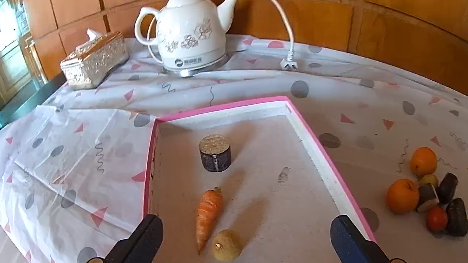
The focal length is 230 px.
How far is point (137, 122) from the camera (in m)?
0.34
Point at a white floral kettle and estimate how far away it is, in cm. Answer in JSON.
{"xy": [193, 36], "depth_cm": 38.5}
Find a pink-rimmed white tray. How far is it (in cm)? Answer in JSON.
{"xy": [321, 150], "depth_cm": 23.7}
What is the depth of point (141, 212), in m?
0.22
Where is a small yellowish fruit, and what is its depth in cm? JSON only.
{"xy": [227, 246], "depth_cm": 17.2}
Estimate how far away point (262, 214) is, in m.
0.22
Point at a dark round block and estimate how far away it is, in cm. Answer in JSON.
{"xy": [215, 152], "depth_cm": 23.9}
